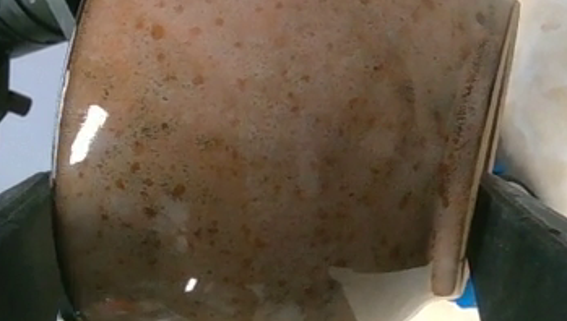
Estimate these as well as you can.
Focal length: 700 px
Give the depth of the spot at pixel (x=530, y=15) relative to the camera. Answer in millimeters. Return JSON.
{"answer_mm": 316}
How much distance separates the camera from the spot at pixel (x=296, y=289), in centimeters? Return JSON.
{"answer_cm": 11.9}
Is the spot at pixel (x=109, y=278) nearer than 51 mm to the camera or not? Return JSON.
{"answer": false}
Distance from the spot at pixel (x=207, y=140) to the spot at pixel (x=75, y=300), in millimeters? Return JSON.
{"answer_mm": 40}
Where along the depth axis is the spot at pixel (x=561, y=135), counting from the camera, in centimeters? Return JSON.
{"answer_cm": 29.8}
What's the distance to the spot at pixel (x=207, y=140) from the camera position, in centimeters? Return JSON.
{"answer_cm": 11.0}
